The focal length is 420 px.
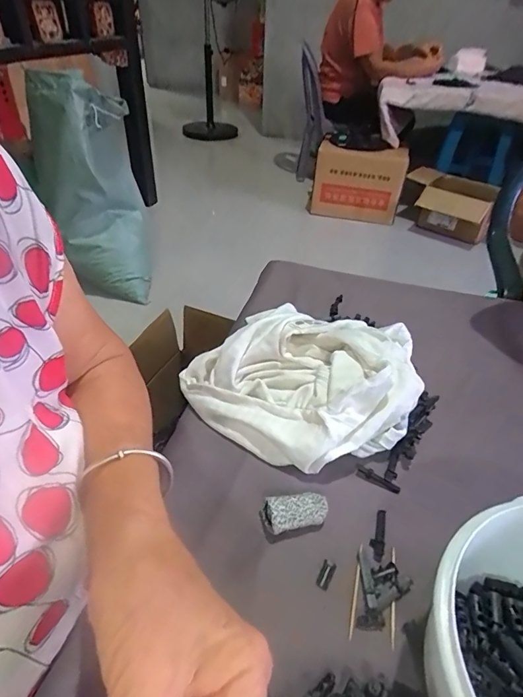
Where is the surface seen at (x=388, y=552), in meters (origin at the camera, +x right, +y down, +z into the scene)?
(0.089, 0.143, 0.292)

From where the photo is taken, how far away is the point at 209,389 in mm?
385

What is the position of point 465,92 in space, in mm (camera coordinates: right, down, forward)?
(801, -1006, 1638)

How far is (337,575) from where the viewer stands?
281 millimetres

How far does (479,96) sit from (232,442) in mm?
1779

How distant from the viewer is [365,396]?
0.335 meters

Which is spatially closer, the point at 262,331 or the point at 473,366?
the point at 262,331

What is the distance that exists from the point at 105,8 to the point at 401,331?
158.9 centimetres

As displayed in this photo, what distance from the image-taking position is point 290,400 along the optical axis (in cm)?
36.7

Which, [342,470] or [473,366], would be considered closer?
[342,470]

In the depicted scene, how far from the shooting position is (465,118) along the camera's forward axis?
1682mm

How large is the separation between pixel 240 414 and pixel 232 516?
0.281ft

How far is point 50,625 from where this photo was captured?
0.221 metres

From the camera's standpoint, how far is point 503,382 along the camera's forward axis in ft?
1.449

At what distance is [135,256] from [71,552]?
1295mm

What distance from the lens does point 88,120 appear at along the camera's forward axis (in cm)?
113.1

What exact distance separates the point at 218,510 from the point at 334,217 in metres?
1.979

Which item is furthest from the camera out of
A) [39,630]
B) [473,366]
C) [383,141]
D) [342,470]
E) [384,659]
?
[383,141]

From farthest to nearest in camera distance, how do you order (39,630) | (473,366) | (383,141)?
(383,141)
(473,366)
(39,630)

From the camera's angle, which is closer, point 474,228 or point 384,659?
point 384,659

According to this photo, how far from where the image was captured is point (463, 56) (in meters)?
1.855

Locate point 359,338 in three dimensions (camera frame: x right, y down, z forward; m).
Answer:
(0.090, -0.009, 0.383)

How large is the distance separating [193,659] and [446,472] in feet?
0.865
